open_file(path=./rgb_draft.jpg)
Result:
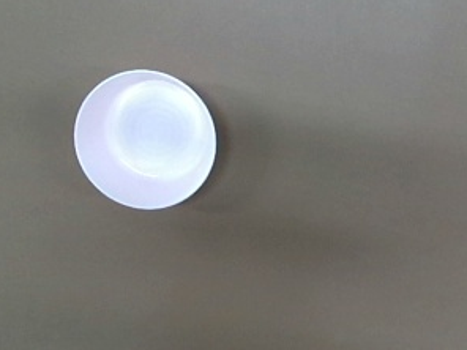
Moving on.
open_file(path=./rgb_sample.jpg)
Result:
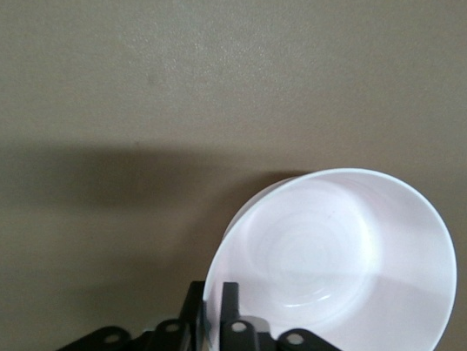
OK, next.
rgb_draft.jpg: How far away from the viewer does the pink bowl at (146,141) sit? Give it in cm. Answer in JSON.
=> {"result_cm": 56.6}
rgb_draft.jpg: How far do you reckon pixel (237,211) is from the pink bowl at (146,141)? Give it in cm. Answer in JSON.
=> {"result_cm": 10.8}
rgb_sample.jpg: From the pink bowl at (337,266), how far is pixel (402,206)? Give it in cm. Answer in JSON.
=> {"result_cm": 5.1}
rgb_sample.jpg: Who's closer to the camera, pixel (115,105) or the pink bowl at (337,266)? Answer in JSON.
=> {"result": "pixel (115,105)"}
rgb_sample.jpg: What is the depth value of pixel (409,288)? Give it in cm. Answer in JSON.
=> {"result_cm": 17.3}
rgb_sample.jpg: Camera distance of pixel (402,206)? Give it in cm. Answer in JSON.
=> {"result_cm": 16.1}
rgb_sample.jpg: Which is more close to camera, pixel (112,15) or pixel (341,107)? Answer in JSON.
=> {"result": "pixel (112,15)"}
